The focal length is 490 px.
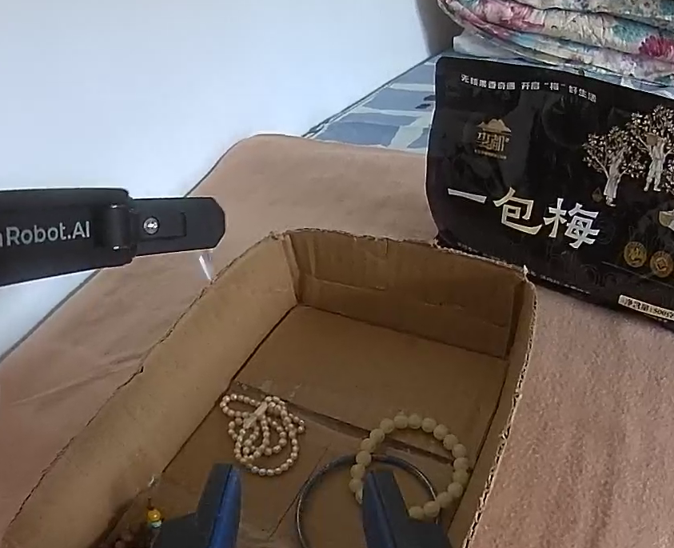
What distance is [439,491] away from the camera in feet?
0.712

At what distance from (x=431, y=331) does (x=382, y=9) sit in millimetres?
759

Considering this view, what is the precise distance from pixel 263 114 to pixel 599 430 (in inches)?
21.38

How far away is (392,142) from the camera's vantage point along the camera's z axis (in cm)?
61.4

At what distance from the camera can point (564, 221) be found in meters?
0.308

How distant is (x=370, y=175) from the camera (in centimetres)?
49.9

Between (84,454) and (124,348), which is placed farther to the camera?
(124,348)

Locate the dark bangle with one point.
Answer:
[330, 538]

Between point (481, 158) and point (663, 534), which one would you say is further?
point (481, 158)

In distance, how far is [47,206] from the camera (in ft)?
0.272

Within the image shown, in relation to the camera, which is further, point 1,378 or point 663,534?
point 1,378

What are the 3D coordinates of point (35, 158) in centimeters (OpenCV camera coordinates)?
(-26.3, -11.4, 37.3)

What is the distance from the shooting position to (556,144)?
297 millimetres

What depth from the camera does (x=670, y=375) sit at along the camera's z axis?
255mm

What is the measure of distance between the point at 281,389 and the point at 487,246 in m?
0.180

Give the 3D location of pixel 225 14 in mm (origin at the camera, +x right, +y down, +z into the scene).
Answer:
(-125, -319, 526)

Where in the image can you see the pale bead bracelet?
[410,458]

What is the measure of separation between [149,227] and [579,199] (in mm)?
274

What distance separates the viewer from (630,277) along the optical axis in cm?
28.6

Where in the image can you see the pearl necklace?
(262,426)
